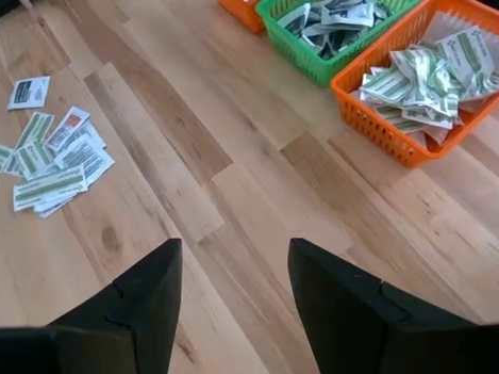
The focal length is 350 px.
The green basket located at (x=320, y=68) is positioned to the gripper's right.
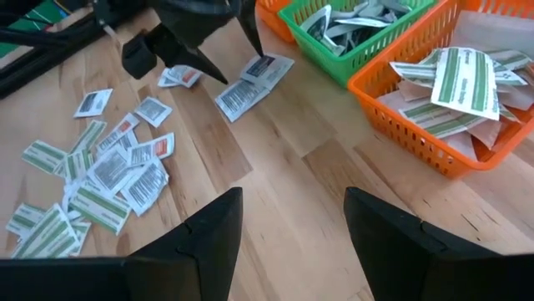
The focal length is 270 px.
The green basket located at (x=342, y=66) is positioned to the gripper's right.
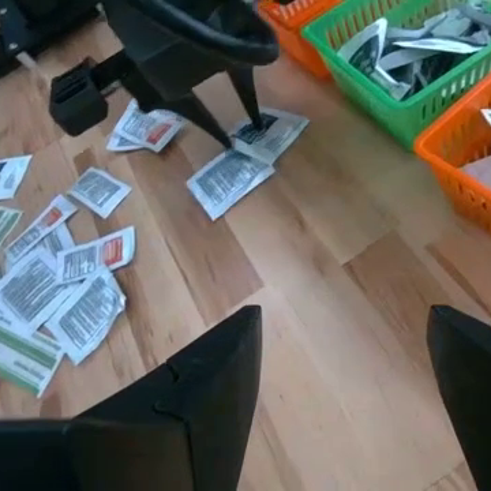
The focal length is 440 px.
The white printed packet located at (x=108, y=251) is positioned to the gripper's left.
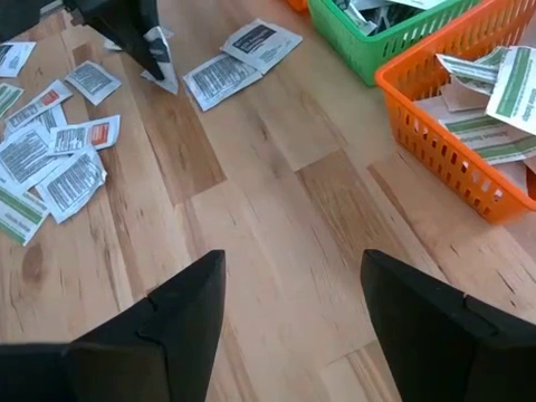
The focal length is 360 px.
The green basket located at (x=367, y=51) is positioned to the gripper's right.
